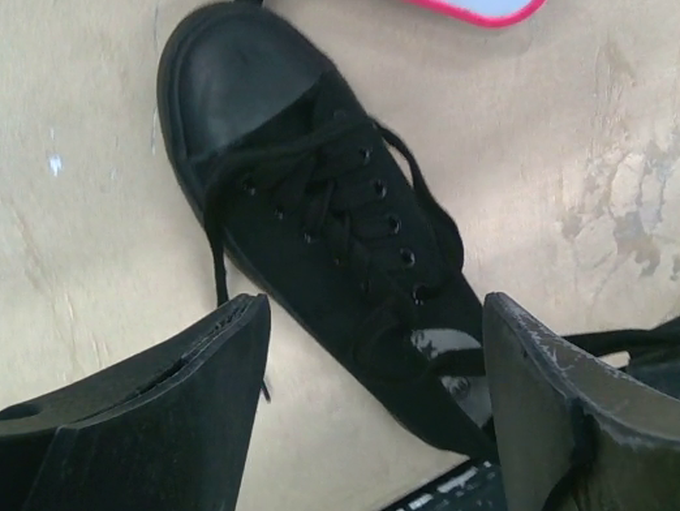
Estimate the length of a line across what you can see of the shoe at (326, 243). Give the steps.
True size: about 22.7 cm
Edge pixels: (186, 18), (455, 451)
Size in pixels = sqrt((455 - 186)^2 + (451 - 18)^2) = 510 px
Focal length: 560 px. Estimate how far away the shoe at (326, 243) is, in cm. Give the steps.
Depth = focal length * true size / size in pixels = 560 * 22.7 / 510 = 24.9 cm
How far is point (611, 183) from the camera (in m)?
0.354
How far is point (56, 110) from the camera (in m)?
0.237
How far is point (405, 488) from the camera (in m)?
0.312
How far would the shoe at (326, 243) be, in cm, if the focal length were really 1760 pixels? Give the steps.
Depth = focal length * true size / size in pixels = 1760 * 22.7 / 510 = 78.3 cm
